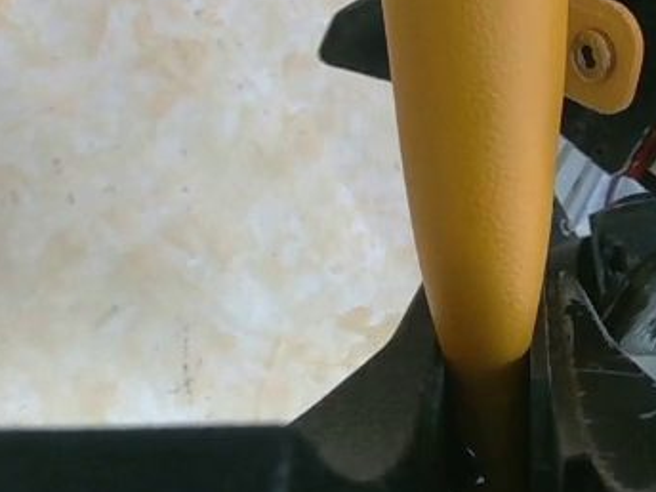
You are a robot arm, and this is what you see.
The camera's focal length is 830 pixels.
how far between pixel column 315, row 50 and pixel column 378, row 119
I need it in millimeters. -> Around 60 mm.
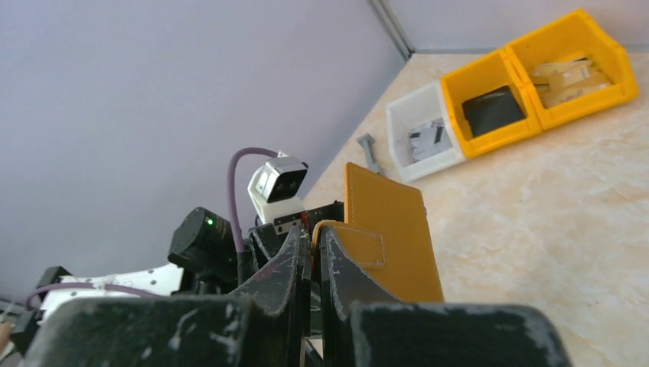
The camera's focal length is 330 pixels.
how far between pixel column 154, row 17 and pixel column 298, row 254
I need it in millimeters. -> Around 679 mm.
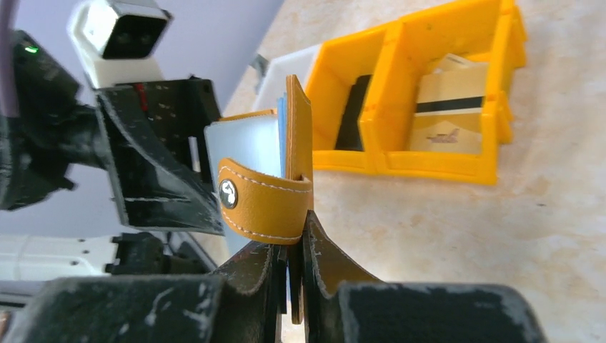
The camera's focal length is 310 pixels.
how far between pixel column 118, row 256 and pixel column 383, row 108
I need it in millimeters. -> Around 425 mm.
